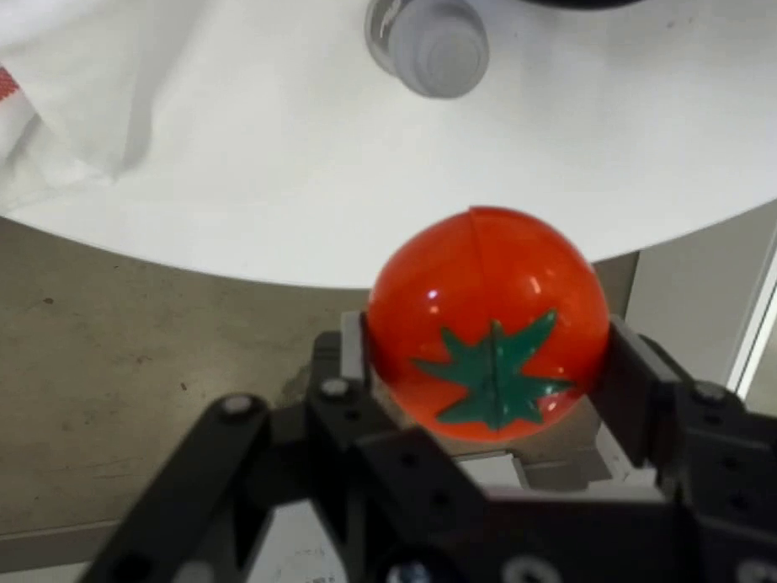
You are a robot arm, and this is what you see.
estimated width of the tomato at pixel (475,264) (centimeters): 6
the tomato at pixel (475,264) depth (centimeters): 14
